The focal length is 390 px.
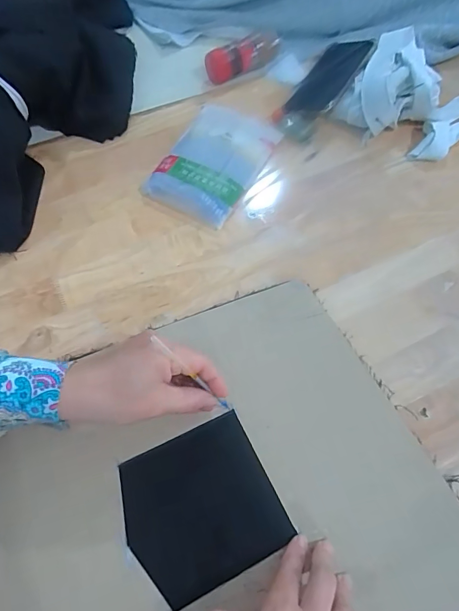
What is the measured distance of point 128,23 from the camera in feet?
2.11

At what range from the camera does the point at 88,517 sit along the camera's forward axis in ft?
1.02

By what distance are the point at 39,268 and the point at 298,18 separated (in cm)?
53.3

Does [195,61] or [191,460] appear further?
[195,61]

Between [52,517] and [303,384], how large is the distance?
9.58 inches

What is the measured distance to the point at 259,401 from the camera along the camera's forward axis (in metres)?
0.36

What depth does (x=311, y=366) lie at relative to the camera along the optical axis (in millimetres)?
381

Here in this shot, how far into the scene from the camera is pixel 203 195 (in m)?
0.47

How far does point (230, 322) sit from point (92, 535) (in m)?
0.22

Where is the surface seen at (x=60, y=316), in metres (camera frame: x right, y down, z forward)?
(-0.177, 0.012, 0.407)

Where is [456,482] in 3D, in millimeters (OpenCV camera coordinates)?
(196, 154, 342)

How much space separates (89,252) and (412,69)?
0.46 m

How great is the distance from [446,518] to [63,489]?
316 millimetres

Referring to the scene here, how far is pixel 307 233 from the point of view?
0.46 meters

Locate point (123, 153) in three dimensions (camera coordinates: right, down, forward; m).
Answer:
(-0.138, -0.197, 0.517)

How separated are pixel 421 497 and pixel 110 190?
46.0 cm

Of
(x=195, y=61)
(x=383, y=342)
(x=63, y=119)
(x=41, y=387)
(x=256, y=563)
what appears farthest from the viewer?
(x=195, y=61)

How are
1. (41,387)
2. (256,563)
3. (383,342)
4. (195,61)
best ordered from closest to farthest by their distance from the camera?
(41,387) → (256,563) → (383,342) → (195,61)

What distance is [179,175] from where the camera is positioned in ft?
1.57

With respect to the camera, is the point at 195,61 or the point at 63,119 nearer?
the point at 63,119

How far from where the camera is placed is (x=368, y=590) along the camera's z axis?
0.970 ft

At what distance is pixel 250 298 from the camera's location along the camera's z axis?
413 mm
